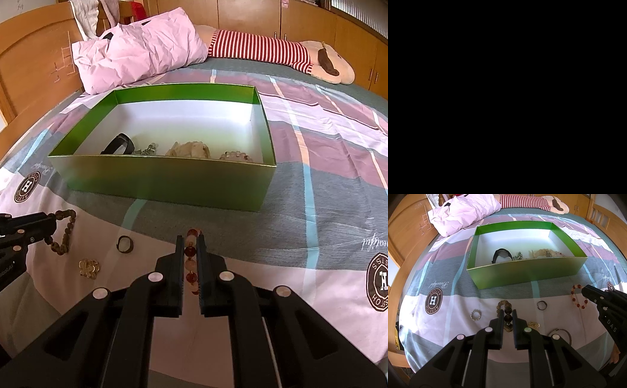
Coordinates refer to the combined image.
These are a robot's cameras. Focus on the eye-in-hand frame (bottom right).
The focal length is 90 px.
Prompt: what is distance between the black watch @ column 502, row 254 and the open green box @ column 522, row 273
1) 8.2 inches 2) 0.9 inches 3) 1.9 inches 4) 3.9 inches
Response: 4) 3.9 inches

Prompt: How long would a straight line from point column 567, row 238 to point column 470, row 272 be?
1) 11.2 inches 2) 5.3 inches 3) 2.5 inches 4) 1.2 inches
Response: 1) 11.2 inches

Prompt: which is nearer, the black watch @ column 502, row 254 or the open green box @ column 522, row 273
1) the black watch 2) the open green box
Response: 2) the open green box

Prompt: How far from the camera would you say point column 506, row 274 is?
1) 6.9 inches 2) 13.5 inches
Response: 1) 6.9 inches

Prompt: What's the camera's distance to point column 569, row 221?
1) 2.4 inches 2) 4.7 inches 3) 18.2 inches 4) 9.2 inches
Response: 3) 18.2 inches

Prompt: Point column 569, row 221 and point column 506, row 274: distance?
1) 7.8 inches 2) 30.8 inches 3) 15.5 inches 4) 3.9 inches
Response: 2) 30.8 inches

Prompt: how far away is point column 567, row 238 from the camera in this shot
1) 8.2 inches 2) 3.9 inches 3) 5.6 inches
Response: 1) 8.2 inches

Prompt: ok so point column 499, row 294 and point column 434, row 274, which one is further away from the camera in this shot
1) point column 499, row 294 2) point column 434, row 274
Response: 2) point column 434, row 274

